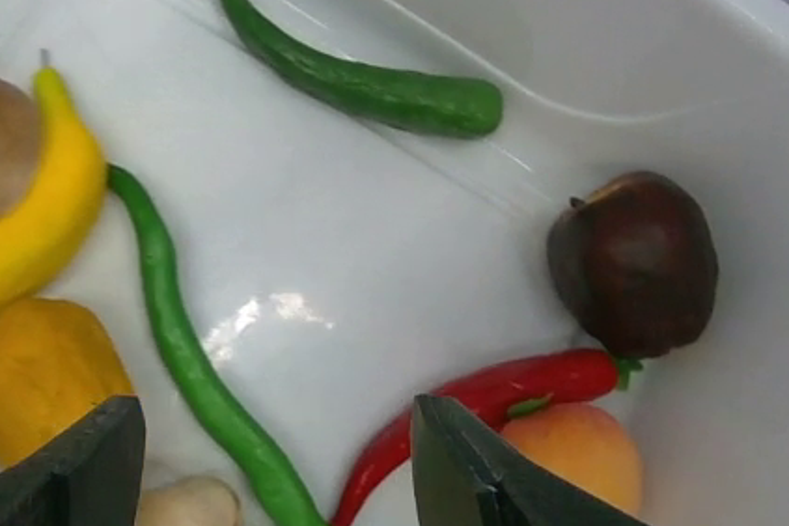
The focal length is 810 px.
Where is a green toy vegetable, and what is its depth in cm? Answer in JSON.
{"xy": [428, 103], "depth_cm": 37.3}
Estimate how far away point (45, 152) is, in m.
0.336
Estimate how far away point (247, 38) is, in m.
0.376
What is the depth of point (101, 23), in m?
0.376
